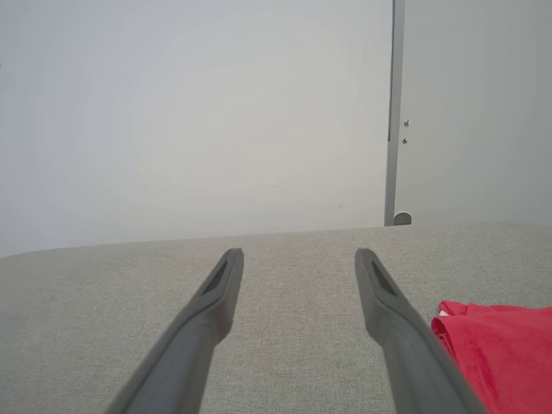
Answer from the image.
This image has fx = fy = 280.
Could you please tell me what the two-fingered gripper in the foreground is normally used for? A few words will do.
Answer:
Grasping and holding objects
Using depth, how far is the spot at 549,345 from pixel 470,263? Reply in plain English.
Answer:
The distance from the spot at 549,345 to pixel 470,263 is 0.156m.
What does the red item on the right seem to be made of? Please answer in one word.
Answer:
Fabric
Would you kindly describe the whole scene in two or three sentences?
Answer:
Two dark gripper fingers reach in from the bottom of the view over a grey, textured surface. A crumpled red cloth lies on the right, partly out of view. Behind the surface is a plain, pale wall or panel with a vertical grey strip towards the right.
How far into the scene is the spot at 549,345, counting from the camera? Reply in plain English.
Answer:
The spot at 549,345 appears at a camera distance of 0.201m.
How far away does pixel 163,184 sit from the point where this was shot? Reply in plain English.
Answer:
The z-distance from the camera to pixel 163,184 is 0.692m.
